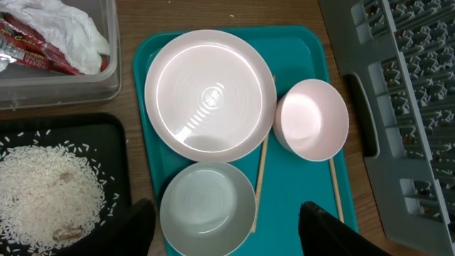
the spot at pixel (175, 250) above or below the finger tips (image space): below
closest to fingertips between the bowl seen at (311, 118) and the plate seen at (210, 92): the plate
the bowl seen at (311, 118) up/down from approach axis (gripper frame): 79 mm down
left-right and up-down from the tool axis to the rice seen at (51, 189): 205 mm left, 108 mm down
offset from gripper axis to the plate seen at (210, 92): 25 mm left, 28 mm down
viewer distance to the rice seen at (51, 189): 265 mm
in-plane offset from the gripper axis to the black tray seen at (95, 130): 167 mm left, 57 mm down
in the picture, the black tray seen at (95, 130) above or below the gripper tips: above
